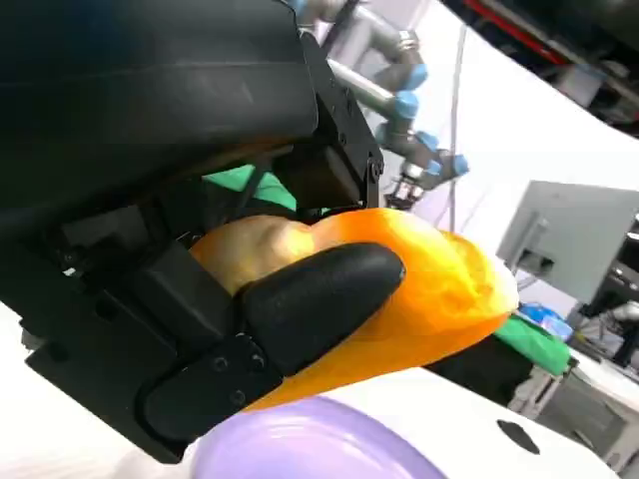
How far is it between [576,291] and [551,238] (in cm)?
25.3

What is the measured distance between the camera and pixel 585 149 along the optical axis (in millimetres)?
2181

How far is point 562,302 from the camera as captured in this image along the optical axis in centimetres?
215.7

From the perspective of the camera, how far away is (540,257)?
1565mm

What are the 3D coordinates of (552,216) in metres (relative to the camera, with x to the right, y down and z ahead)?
(0.903, -0.100, 1.549)

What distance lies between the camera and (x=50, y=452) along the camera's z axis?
190 millimetres

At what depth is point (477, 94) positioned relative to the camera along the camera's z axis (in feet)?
6.917

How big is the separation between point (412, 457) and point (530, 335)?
71.5 centimetres

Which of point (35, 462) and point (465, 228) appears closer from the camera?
point (35, 462)

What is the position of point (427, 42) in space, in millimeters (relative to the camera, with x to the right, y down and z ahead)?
(538, -1043, 2041)

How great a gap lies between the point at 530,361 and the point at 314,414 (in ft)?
2.584

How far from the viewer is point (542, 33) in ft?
8.356

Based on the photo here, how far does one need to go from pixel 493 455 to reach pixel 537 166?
7.006 feet

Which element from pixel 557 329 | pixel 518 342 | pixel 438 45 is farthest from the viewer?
pixel 438 45

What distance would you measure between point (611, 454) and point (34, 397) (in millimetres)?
1397

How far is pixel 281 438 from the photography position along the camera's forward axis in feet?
0.906

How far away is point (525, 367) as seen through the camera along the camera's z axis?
0.910m

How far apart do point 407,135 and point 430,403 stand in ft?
3.196

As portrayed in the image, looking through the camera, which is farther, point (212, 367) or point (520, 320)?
point (520, 320)

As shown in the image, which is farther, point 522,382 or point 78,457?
point 522,382

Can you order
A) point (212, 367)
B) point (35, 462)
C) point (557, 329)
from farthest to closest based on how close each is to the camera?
1. point (557, 329)
2. point (35, 462)
3. point (212, 367)

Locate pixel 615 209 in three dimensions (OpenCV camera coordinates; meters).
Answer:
(0.960, -0.106, 1.284)

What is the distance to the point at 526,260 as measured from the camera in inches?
64.85
